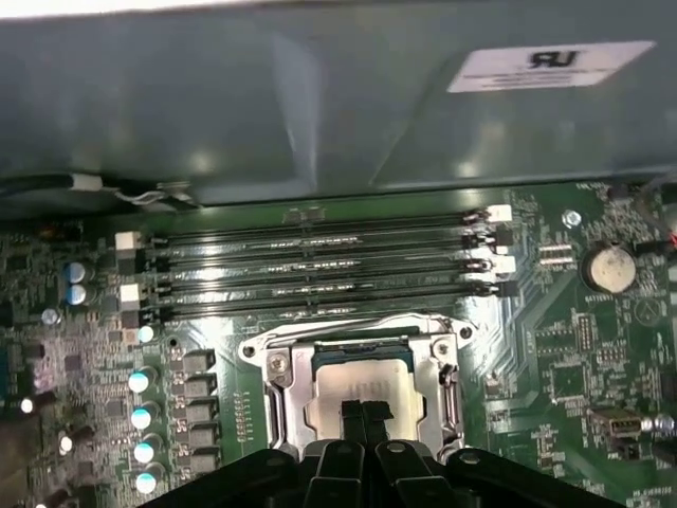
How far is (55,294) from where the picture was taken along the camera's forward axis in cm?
17.7

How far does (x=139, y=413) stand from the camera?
0.169 meters

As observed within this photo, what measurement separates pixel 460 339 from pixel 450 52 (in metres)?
0.139

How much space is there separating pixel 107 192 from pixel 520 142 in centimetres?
13.7

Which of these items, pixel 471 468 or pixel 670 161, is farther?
pixel 670 161

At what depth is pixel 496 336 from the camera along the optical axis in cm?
18.4

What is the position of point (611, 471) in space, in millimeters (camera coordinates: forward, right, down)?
(185, 123, 95)

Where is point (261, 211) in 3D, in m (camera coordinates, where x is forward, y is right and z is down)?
(0.180, -0.032, -0.020)

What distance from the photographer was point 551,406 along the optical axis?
185 millimetres

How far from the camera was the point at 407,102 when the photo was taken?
8.6 centimetres

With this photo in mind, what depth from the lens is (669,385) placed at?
184 mm

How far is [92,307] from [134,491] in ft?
0.264

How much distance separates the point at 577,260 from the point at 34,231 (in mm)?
236

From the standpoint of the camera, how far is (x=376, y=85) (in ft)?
0.252

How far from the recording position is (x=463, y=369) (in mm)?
183

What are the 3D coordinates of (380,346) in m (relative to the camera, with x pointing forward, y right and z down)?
(0.177, 0.019, 0.037)

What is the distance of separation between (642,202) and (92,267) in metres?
0.244

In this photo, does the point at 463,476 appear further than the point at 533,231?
No

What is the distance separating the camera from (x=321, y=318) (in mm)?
180

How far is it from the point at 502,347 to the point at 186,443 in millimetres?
143

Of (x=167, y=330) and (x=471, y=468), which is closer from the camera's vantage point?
(x=471, y=468)
